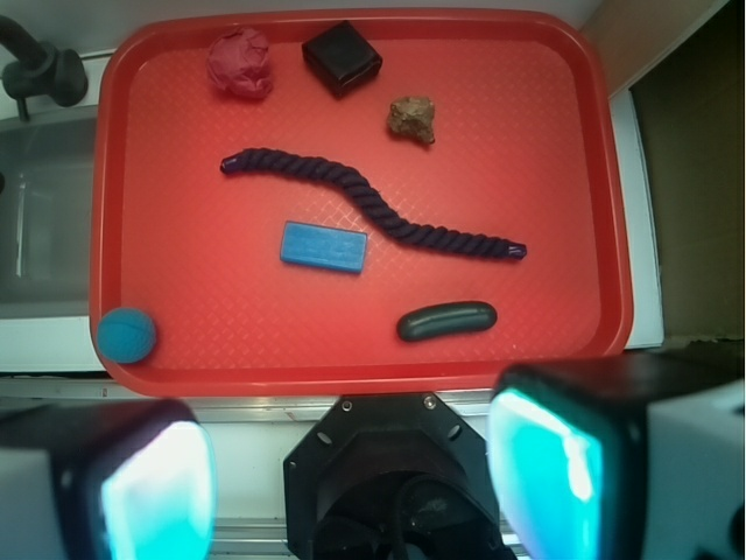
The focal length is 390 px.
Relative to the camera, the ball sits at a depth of 265 millimeters.
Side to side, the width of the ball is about 40 millimeters.
